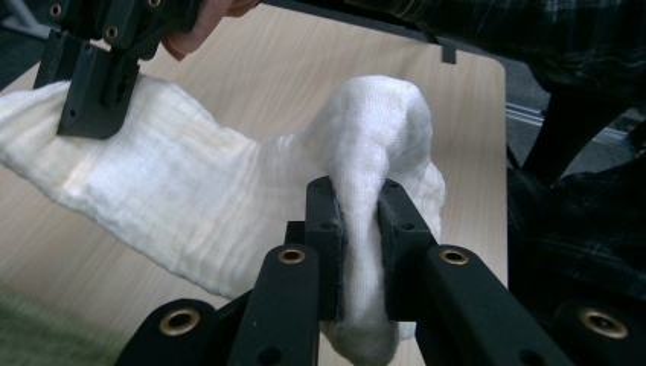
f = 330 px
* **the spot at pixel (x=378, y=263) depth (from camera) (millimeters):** 86
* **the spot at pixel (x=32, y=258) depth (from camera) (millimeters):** 291
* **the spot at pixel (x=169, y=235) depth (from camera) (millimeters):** 145
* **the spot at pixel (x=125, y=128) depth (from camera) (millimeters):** 154
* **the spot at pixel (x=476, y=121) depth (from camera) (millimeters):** 422
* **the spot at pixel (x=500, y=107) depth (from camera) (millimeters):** 440
